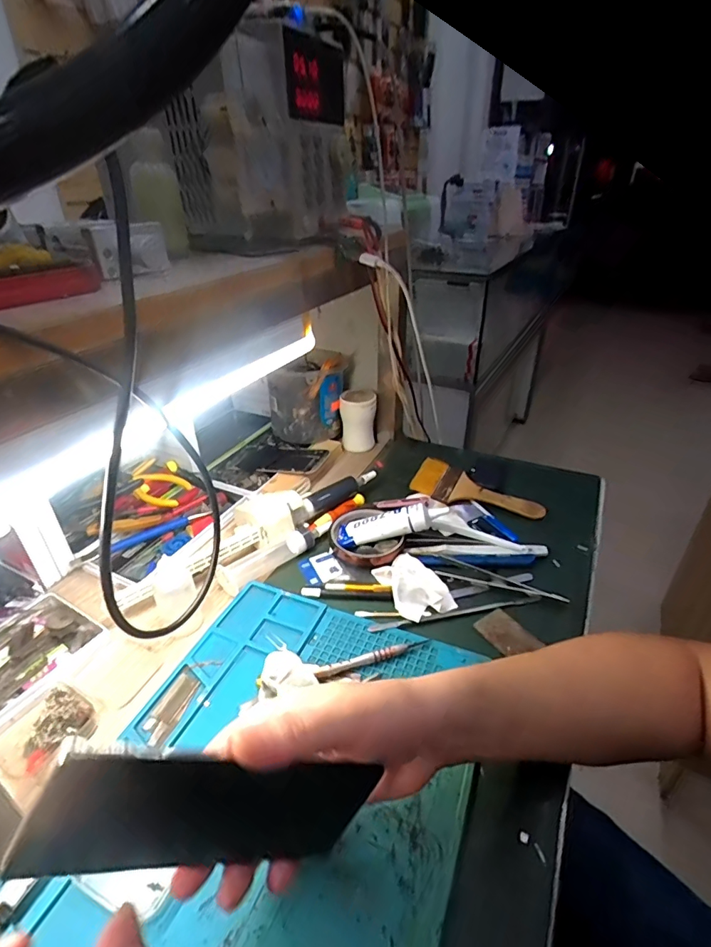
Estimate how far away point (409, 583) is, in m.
0.465
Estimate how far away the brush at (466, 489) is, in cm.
60.0
